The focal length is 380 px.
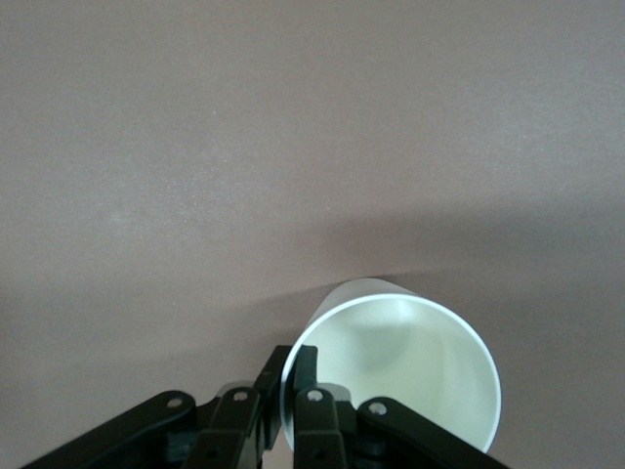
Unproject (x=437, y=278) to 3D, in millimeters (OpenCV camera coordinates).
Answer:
(68, 22, 211)

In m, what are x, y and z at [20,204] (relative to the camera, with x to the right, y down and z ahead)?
(-0.168, -0.019, 0.214)

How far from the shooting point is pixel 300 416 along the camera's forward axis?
0.352ft

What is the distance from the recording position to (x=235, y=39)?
206 millimetres

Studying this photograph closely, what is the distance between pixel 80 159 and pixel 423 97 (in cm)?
19.4

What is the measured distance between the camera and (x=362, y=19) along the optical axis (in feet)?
0.669

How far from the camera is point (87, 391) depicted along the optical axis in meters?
0.220

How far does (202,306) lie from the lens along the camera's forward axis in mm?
215

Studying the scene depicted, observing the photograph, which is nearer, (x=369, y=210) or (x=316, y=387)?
(x=316, y=387)

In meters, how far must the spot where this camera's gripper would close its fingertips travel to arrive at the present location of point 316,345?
0.054

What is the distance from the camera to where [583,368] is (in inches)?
8.34

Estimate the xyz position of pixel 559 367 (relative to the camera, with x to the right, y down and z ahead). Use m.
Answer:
(0.138, 0.073, 0.212)

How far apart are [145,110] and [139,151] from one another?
2.3 cm

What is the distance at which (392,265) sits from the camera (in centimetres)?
21.1

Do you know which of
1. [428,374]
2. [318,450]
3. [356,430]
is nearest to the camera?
[318,450]

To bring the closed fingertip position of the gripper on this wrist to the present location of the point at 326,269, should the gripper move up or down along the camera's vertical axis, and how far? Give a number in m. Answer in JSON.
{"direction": "up", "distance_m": 0.045}

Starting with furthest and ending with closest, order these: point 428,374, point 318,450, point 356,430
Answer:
point 428,374 → point 356,430 → point 318,450

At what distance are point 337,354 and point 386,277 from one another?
0.174 feet

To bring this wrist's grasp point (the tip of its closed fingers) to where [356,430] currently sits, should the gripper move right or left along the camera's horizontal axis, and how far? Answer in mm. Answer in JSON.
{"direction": "right", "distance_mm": 22}

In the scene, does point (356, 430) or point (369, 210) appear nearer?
point (356, 430)

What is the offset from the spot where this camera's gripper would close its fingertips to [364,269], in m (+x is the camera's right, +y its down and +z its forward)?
(0.038, -0.045, 0.047)

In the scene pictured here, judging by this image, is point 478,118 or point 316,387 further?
point 478,118

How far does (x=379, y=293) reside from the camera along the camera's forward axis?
0.154 metres

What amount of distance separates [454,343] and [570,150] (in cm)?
12.4

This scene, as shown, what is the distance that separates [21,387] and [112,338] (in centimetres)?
6.3

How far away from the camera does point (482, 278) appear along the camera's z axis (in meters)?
0.210

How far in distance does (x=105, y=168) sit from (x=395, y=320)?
7.31 inches
